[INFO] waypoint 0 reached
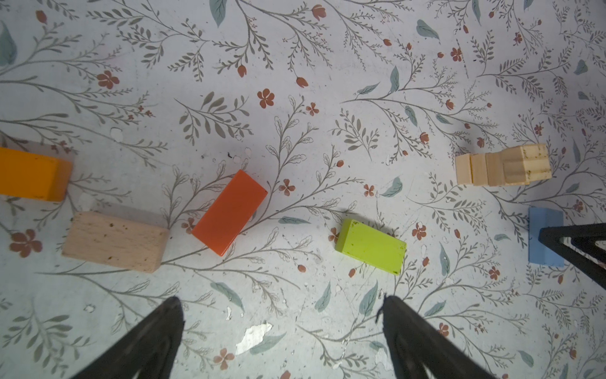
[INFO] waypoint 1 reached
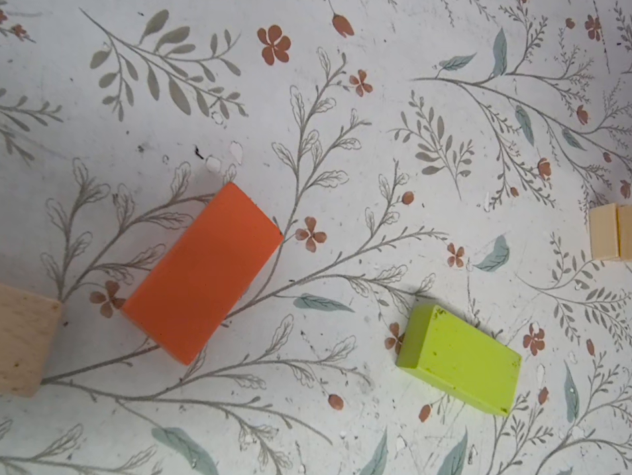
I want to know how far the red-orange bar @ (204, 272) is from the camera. 163 mm
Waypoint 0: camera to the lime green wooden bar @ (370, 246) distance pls 191 mm
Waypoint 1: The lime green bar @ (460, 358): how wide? 33 mm
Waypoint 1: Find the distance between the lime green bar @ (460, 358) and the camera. 207 mm
